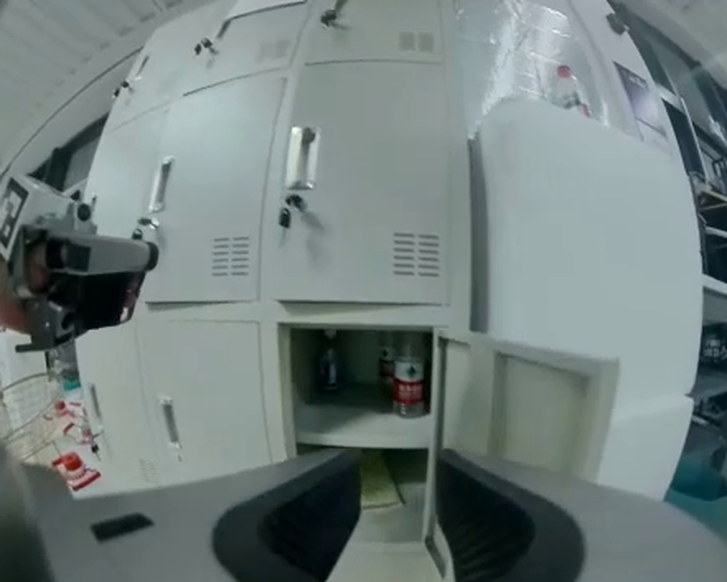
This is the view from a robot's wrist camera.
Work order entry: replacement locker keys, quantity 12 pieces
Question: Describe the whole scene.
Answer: Pale grey metal lockers with handles, keys and vent slots fill the middle of the view, and an open lower compartment holds a few bottles on a shelf. A large white object stands to the right with shelving beyond it, while a mechanical device and a wire basket are on the left. Two gripper fingers with dark tips reach in from the bottom.

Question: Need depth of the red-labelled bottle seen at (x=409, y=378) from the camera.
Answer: Somewhere near 47.6 centimetres.

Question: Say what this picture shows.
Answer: A wide-angle view past a gripper's two dark-tipped fingers shows a bank of pale metal lockers, with bottles inside an open compartment.

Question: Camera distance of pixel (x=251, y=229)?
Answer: Estimated at 38.2 centimetres.

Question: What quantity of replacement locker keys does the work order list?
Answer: The work order lists 12 pieces.

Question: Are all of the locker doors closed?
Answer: No, one of the lower doors is standing open.

